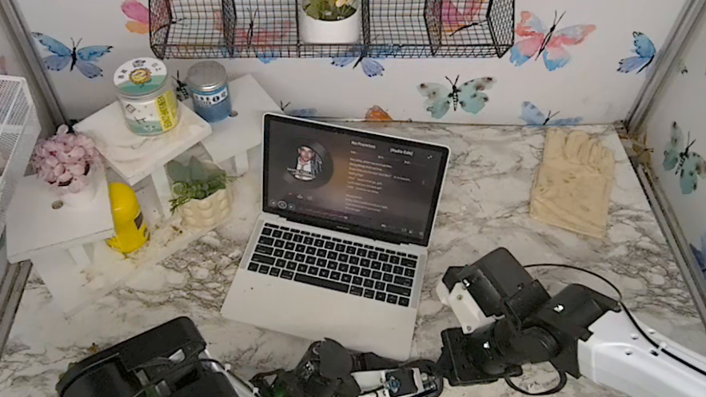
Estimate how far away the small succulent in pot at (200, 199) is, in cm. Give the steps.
Real size ~ 10.7 cm
Edges: (169, 199), (231, 199)
Size in the image = 231 - 169 = 62 px
Focal length ~ 600 px
Distance from the camera = focal length * real size / size in the image = 600 * 10.7 / 62 = 103.5 cm
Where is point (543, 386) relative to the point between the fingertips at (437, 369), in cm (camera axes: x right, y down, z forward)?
17.0, 4.6, 6.9
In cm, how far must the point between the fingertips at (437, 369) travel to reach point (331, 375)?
19.2
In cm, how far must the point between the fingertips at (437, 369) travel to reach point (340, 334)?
19.4
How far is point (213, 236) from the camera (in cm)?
106.2
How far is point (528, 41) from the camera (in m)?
1.12
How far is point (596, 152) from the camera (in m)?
1.18
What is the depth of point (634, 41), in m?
1.12
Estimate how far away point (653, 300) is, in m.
0.98
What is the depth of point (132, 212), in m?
0.96
